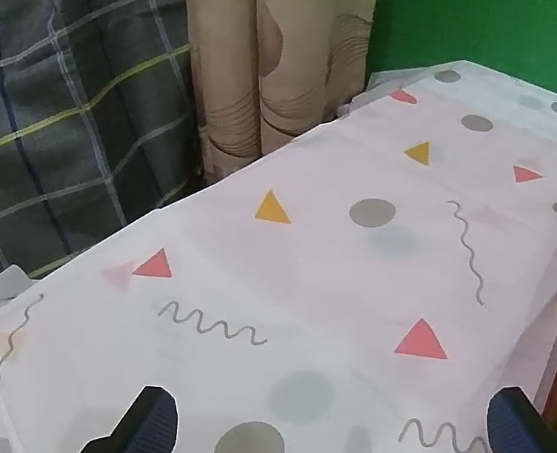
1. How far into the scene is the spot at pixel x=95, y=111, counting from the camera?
0.576m
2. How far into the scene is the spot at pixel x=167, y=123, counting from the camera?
0.706m
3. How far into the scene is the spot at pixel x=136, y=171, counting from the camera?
0.682m
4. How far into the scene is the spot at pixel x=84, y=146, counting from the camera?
0.583m
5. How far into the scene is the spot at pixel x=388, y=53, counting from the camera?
0.622m
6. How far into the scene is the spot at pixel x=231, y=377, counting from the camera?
0.222m
